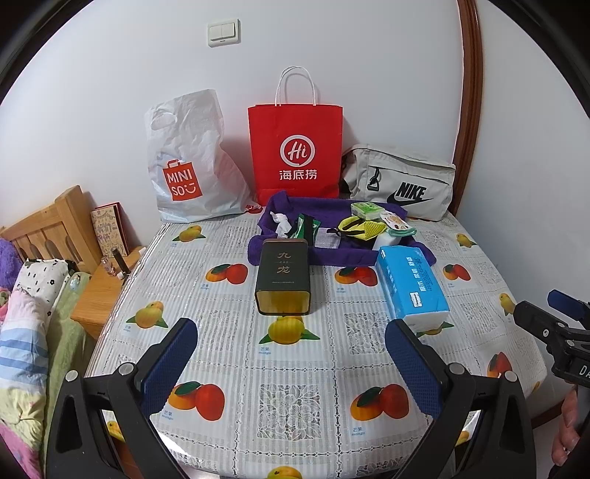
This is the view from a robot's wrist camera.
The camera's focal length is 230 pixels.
the table @ (x=295, y=405) distance to camera (cm) = 24.2
the white Miniso plastic bag @ (x=187, y=165) observed depth (cm) = 42.9
distance camera to the dark tea tin @ (x=283, y=282) (cm) = 32.3
which nearer the red paper bag @ (x=295, y=154) vs the white sponge @ (x=387, y=241) = white sponge
distance camera to the purple towel @ (x=332, y=254) (cm) = 42.0
